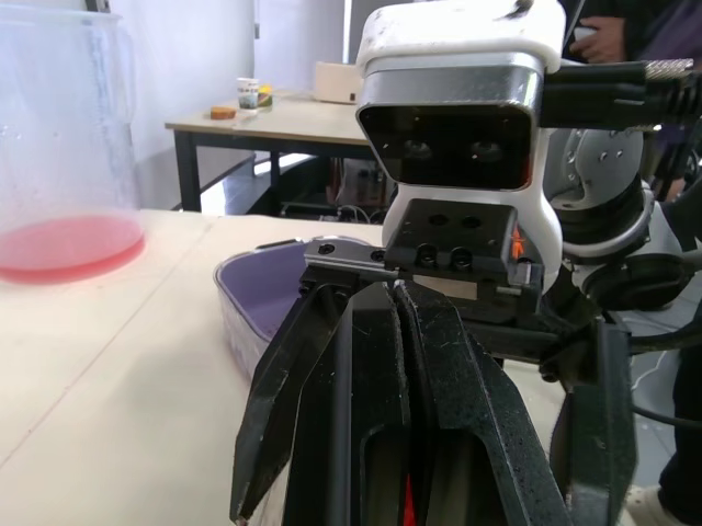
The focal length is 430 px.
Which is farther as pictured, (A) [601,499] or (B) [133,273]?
(B) [133,273]

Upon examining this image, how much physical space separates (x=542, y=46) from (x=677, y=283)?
0.237 meters

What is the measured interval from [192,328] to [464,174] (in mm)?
353

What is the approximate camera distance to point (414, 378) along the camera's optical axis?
2.52 inches

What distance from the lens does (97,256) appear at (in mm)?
487

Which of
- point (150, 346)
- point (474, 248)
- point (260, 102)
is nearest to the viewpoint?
point (474, 248)

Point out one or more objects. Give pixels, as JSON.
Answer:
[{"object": "purple colander", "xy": [263, 292]}]

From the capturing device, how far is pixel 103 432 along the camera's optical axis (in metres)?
0.296

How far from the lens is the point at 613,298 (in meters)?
0.271

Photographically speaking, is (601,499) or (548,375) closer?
(601,499)

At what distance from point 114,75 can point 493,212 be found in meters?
0.491

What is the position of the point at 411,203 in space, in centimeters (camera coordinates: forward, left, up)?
(13.0, -1.7, 1.9)

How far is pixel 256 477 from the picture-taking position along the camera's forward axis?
90mm

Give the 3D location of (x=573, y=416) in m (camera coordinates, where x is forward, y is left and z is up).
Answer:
(0.090, -0.045, -0.031)

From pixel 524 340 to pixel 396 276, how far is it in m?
0.040

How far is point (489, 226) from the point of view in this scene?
11.9 cm

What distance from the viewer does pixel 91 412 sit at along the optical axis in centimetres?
31.1

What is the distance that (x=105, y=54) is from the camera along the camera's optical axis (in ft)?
1.450
